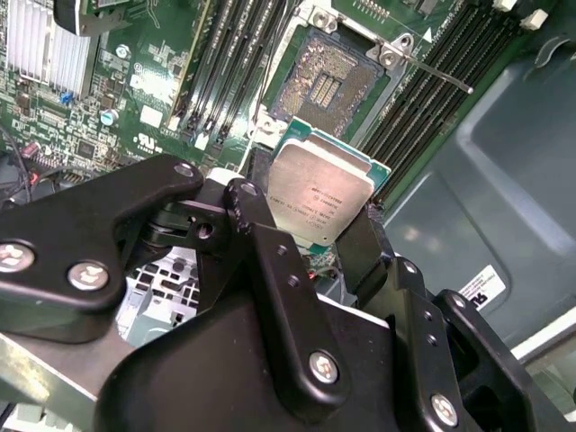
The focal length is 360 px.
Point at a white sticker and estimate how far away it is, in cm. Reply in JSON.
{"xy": [487, 285], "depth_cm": 16.9}
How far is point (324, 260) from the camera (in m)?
0.31
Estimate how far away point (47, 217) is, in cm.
6.7
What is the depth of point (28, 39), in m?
0.20
